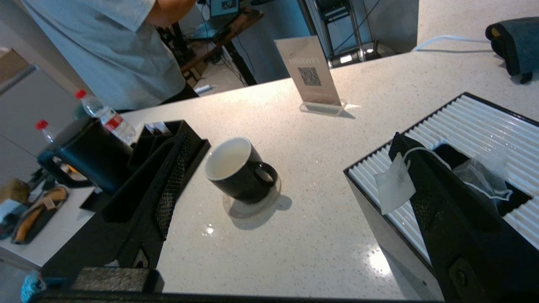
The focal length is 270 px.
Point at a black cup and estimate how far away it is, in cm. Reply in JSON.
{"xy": [236, 171], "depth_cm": 41.1}
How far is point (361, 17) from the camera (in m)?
1.297
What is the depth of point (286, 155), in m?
0.525
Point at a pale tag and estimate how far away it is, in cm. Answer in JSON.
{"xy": [393, 181], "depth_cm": 10.9}
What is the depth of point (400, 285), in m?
0.305
